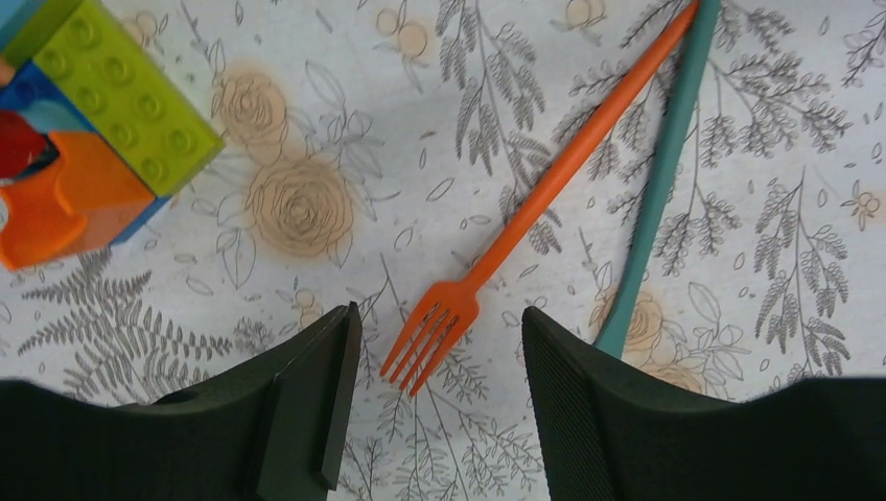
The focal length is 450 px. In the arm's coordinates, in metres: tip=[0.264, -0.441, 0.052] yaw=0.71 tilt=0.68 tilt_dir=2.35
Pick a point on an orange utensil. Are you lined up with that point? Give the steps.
Orange utensil: at (447, 308)
Where the gripper would land if it went straight down: (444, 286)
Error right in the picture ~ 0.001 m
Error up in the picture ~ -0.010 m
Picture right, in the arm's axes = (cos(yaw), sin(yaw)) = (cos(0.71), sin(0.71)) = (0.758, 0.652)
Picture up, in the arm's axes = (-sin(yaw), cos(yaw)) = (-0.652, 0.758)
Move = error right * picture right + error up * picture up = 0.001 * (0.758, 0.652) + (-0.010) * (-0.652, 0.758) = (0.007, -0.007) m
Goal = tip + move = (0.264, -0.441) + (0.007, -0.007) = (0.271, -0.448) m
Length of the move = sqrt(0.007**2 + (-0.007)**2) = 0.010 m
Lined up (within 0.02 m)? 0.010 < 0.02, so yes
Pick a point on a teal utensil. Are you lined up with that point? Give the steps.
Teal utensil: at (696, 46)
Where the gripper would land if it went straight down: (444, 286)
Error right in the picture ~ 0.088 m
Error up in the picture ~ 0.090 m
Picture right, in the arm's axes = (cos(yaw), sin(yaw)) = (cos(0.71), sin(0.71)) = (0.758, 0.652)
Picture up, in the arm's axes = (-sin(yaw), cos(yaw)) = (-0.652, 0.758)
Move = error right * picture right + error up * picture up = 0.088 * (0.758, 0.652) + 0.090 * (-0.652, 0.758) = (0.008, 0.126) m
Goal = tip + move = (0.264, -0.441) + (0.008, 0.126) = (0.272, -0.315) m
Length of the move = sqrt(0.008**2 + 0.126**2) = 0.126 m
Lined up (within 0.02 m)? 0.126 >= 0.02, so no
